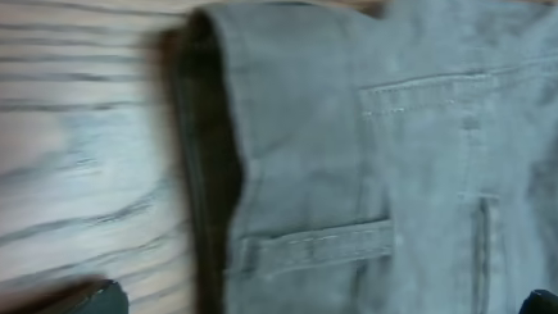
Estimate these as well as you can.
Would the spot at column 75, row 110 be more than 200 mm from the camera in this shot? True or false?
Answer: False
Please tell me the depth of the spot at column 113, row 104 as seen from the camera. Answer in mm.
Answer: Around 106 mm
Is the gap between the camera and the spot at column 89, row 201 smaller than 67 mm? True or false?
Answer: False
How far off is the spot at column 211, row 30 from whoever took this picture (mm)?
Answer: Around 115 mm
Quick one: depth of the spot at column 125, row 145 (mm)?
Answer: Around 107 mm
